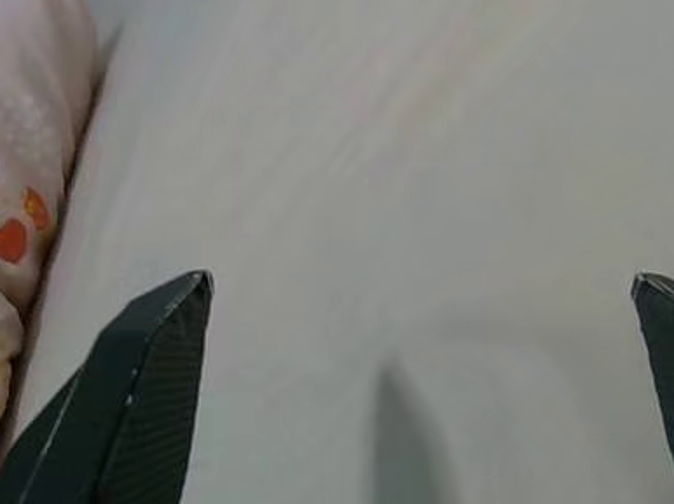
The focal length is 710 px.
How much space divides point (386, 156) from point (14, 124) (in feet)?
1.354

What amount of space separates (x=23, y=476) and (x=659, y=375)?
84 mm

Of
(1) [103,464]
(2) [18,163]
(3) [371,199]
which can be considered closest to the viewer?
(1) [103,464]

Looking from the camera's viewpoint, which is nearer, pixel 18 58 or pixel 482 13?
pixel 482 13

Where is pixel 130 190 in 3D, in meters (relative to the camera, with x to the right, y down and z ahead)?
(-0.125, -0.037, 0.435)

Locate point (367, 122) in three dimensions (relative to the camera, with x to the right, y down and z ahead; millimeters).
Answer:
(10, -42, 225)

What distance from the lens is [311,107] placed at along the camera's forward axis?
0.847 ft

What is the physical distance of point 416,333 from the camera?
170 millimetres

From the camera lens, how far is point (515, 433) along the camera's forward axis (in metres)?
0.138

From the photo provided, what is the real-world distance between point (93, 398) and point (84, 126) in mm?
556

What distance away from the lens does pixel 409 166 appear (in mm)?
200

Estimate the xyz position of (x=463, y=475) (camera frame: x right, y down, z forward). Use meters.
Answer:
(0.026, 0.045, 0.145)

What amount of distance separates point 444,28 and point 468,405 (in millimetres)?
115

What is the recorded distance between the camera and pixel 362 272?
0.644ft

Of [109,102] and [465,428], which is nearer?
[465,428]

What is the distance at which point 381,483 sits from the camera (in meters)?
0.160

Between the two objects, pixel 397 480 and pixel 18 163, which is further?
pixel 18 163

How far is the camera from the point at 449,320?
164 millimetres

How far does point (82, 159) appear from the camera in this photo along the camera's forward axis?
0.557m

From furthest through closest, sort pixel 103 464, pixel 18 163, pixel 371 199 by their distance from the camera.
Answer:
pixel 18 163 > pixel 371 199 > pixel 103 464

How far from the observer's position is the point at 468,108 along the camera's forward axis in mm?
189

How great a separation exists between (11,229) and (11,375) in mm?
92

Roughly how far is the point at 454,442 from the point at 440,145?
0.266ft
